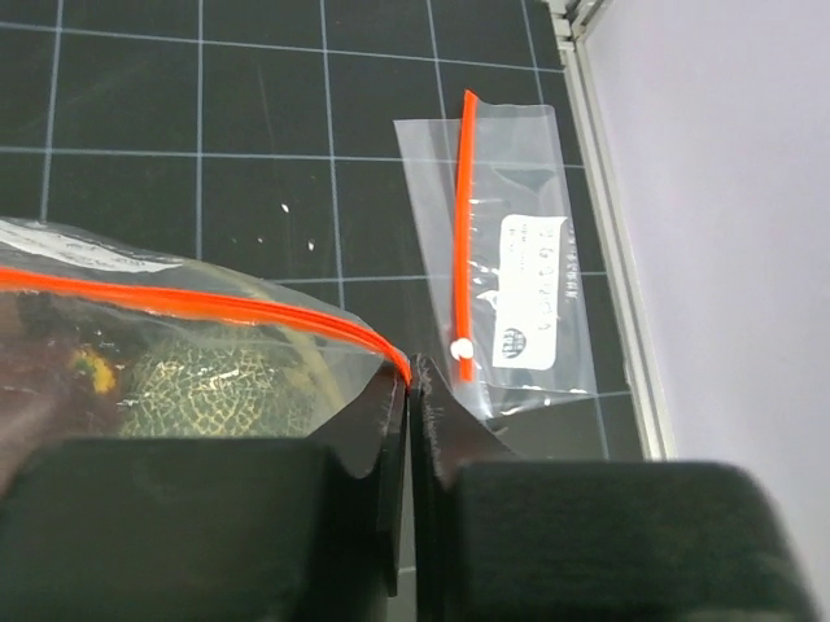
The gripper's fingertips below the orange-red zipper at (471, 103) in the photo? Yes.
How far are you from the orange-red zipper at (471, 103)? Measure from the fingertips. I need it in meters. Estimated at 0.389 meters.
